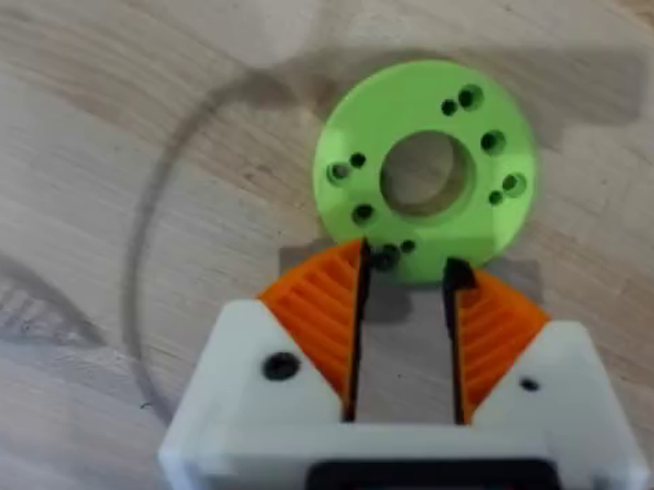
teleop here, will the flat green disc near <364, 138> fit between the pads at 60 mm open?
Answer:
Nope
How far off is the flat green disc near <364, 138> from whoever took this picture? Reply in plain English.
Answer:
The flat green disc near <364, 138> sits 188 mm from the camera.
